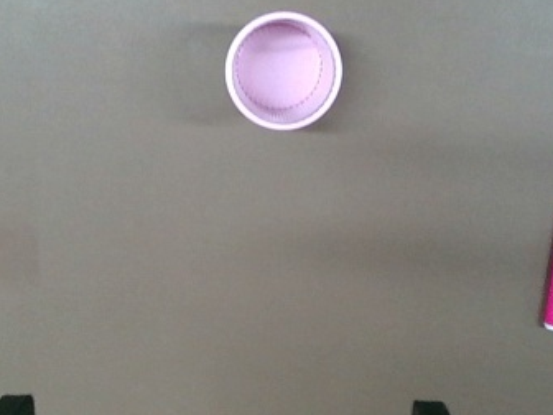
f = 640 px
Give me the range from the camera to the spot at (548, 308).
Approx. 25.3 in.

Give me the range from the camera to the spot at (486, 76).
Approx. 23.2 in.

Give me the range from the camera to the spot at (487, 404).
Approx. 26.5 in.

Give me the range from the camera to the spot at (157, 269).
Approx. 24.6 in.

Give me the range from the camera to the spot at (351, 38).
Approx. 22.7 in.

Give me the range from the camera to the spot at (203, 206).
Approx. 24.0 in.

